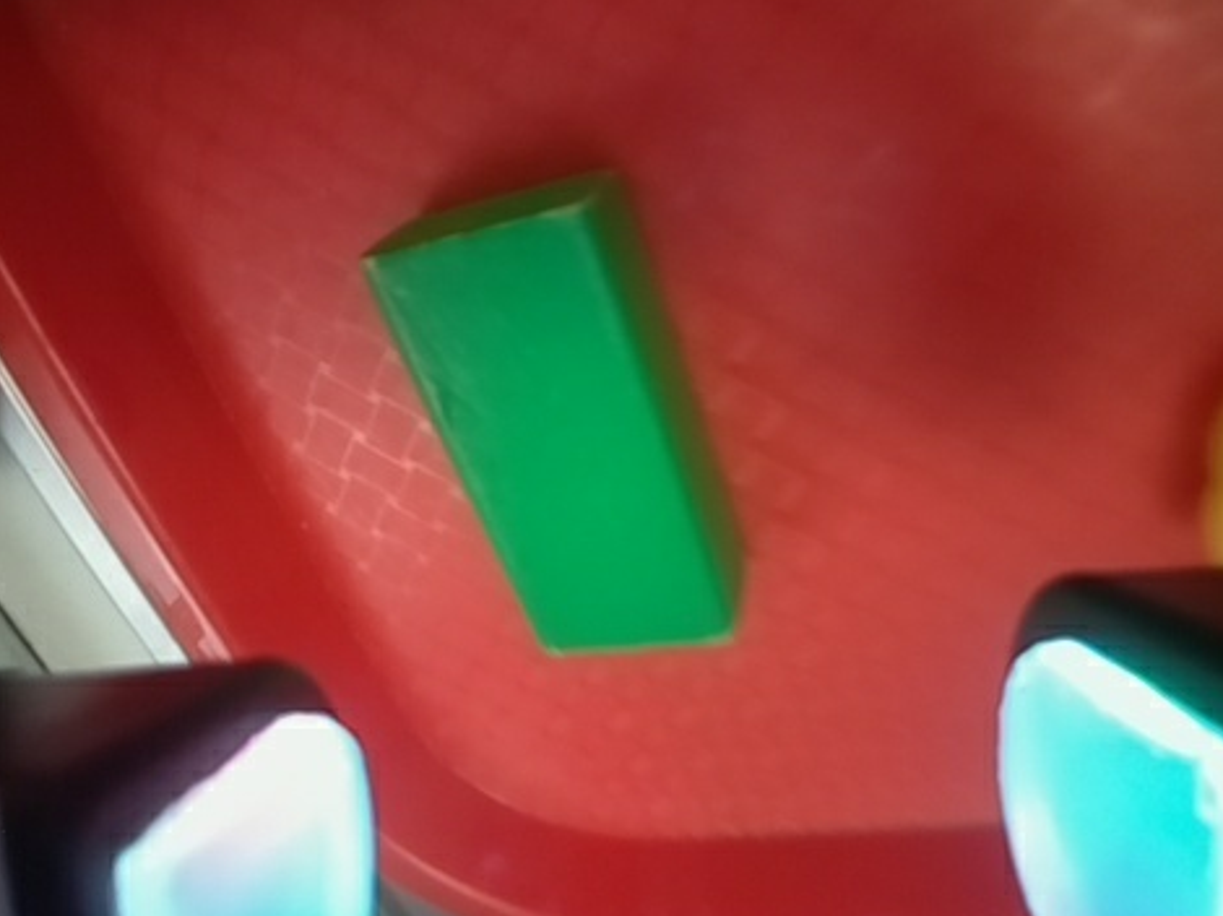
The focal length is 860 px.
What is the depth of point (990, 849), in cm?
14.1
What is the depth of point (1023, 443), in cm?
10.8
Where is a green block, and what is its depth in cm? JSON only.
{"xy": [565, 412], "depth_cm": 10.1}
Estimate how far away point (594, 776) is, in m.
0.155
